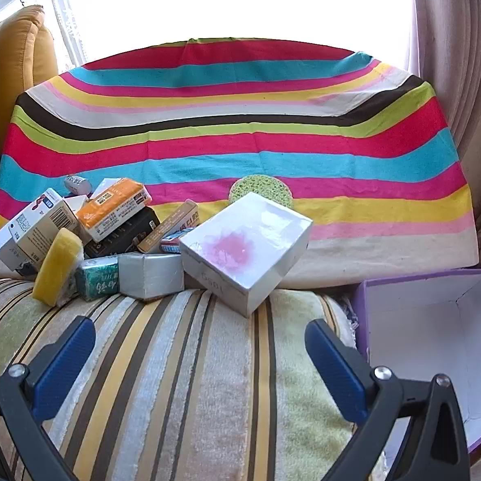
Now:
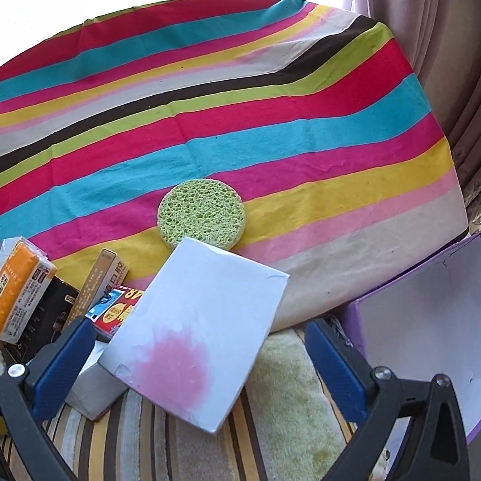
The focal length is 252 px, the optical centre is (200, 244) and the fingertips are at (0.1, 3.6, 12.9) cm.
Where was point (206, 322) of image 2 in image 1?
[255, 233]
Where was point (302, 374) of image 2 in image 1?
[314, 310]
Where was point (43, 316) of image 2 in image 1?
[128, 229]
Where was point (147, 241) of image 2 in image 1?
[217, 208]
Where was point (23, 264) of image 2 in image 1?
[129, 187]
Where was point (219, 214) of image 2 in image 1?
[274, 199]
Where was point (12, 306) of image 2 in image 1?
[110, 212]
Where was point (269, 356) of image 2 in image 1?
[292, 295]
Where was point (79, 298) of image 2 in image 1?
[160, 226]
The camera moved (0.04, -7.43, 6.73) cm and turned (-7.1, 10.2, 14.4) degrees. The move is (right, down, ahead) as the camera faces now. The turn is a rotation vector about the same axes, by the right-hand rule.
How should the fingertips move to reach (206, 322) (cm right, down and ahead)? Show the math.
Match in image 1: (255, 233)
Lens distortion: small
With the camera's turn undone = (255, 233) rotated by (7.1, -10.2, -14.4) degrees = (202, 194)
Parallax in y = 194 - 322 = -128 px
Pixels from centre = 194 - 244 = -50 px
Depth = (focal length · move down - pixels from centre · move ahead) / parallax = (252 · (-7.43) - (-50) · 6.73) / (-128) = (-1872.36 - (-336.5)) / (-128) = -1535.86 / (-128) = 12.0 cm
Right of the camera = (x - centre x) · depth / focal length = (206 - 200) · 12.0 / 252 = 0.3 cm
Down from the camera = (y - centre y) · depth / focal length = (322 - 244) · 12.0 / 252 = 3.7 cm
Offset = (right, down, depth) - fingertips = (0.3, 3.7, 12.0) - (0.1, 3.6, 12.9) = (0.2, 0.1, -0.9) cm
Between the fingers? yes
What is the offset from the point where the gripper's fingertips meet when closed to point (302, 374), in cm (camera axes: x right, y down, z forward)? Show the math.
Match in image 1: (314, 310)
Lens distortion: too large to triangulate
Depth ≈ 13.5 cm
Right of the camera ≈ 6.5 cm
Down from the camera ≈ 8.3 cm
Offset = (right, down, depth) - fingertips = (6.5, 8.3, 13.5) - (0.1, 3.6, 12.9) = (6.4, 4.7, 0.6) cm
Between the fingers? no
